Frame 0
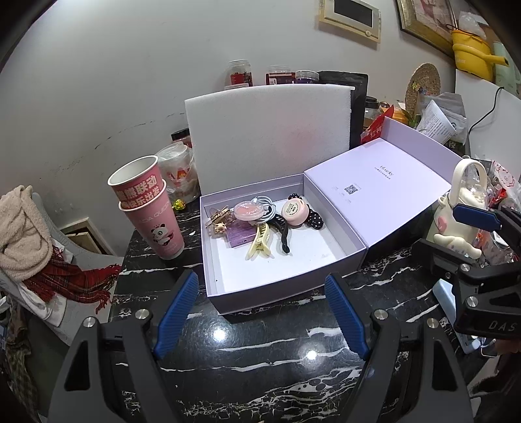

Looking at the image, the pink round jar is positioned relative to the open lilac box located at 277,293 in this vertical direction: up.
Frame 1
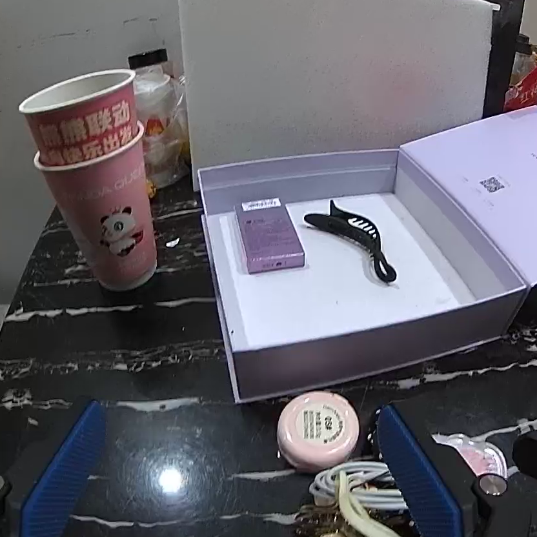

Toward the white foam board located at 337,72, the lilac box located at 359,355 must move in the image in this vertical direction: up.
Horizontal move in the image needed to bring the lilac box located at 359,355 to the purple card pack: left.
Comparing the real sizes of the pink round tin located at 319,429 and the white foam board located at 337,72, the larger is the white foam board.
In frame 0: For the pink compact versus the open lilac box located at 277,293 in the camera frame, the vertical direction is up.
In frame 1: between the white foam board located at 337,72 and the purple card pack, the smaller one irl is the purple card pack.
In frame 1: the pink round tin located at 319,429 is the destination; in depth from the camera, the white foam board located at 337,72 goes closer
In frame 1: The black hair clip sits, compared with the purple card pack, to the right in the photo.
